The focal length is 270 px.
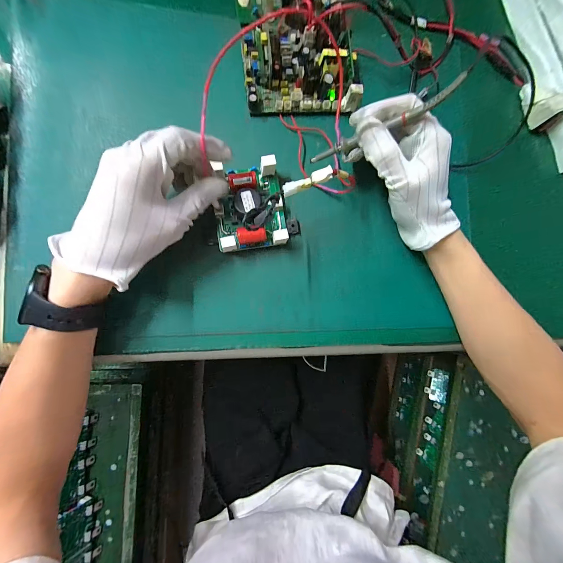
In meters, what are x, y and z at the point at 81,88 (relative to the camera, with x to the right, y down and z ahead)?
(-0.204, -0.197, 0.275)

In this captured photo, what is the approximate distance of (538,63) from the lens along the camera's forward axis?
1.149ft

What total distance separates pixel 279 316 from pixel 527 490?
0.277 meters

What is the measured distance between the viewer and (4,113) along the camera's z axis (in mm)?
268

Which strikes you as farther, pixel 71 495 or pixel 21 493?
pixel 71 495

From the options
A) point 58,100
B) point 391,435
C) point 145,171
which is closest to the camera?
point 145,171

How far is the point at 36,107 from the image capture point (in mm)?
267

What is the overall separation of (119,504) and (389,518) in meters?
0.543

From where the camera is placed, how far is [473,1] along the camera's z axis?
1.169ft

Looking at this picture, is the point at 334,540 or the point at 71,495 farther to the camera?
the point at 71,495

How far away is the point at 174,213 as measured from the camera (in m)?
0.210

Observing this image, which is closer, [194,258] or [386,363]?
[194,258]

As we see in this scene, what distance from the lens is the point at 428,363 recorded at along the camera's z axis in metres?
0.798

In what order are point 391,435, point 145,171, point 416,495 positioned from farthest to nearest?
1. point 391,435
2. point 416,495
3. point 145,171

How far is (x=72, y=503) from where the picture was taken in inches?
20.93

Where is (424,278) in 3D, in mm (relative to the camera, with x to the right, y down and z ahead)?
(162, -4, 305)

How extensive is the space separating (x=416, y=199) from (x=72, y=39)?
1.247 feet

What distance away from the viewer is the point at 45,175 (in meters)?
0.267

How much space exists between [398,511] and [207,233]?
23.98 inches

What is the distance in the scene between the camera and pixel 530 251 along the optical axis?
0.643 meters

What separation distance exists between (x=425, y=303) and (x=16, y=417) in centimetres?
40.7

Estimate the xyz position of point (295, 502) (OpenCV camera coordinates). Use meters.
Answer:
(0.022, 0.335, 0.410)
